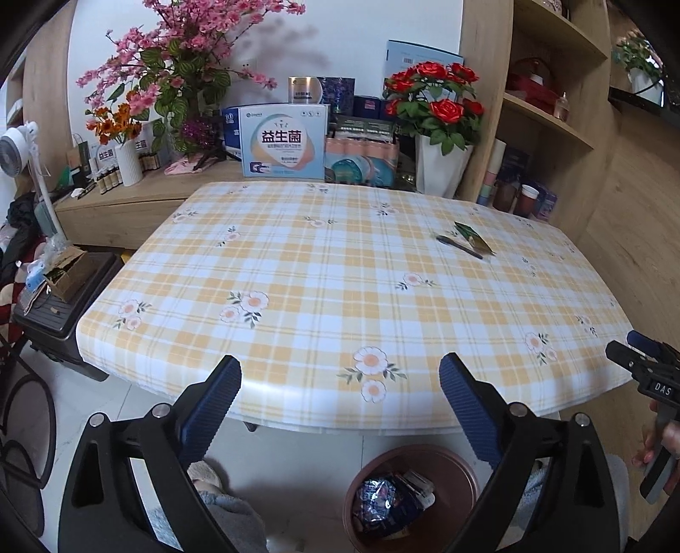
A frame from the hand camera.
From where the picture was taken, the point at (453, 460) is about 38.4 cm away.
The point at (248, 183) appears at a camera distance of 65.5 cm.
The point at (229, 366) and the point at (453, 460) are 50.2 cm apart.
The point at (229, 366) is at a depth of 9.5 cm.
